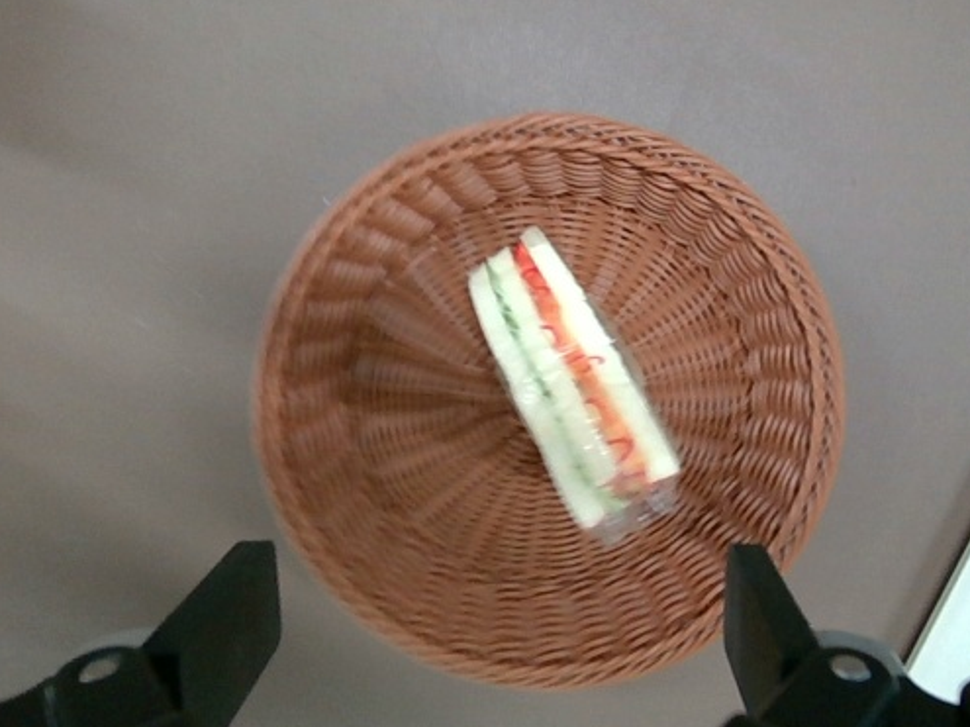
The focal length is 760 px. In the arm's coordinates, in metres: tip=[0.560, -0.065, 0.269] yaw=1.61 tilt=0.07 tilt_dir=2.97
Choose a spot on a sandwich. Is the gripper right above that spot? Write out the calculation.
Sandwich: at (573, 377)
Where the gripper would land: (528, 395)
Gap right in the image ≈ 0.020 m
Gap up in the image ≈ 0.008 m
Image right, in the arm's axes = (cos(yaw), sin(yaw)) = (cos(1.61), sin(1.61)) = (-0.039, 0.999)
Image up, in the arm's axes = (-sin(yaw), cos(yaw)) = (-0.999, -0.039)
Move = gap right × image right + gap up × image up = 0.020 × (-0.039, 0.999) + 0.008 × (-0.999, -0.039) = (-0.009, 0.020) m
Goal = tip + move = (0.560, -0.065) + (-0.009, 0.020) = (0.551, -0.045) m
Length of the move = √((-0.009)² + 0.020²) = 0.022 m
Lined up (within 0.02 m)? 0.022 ≥ 0.02, so no
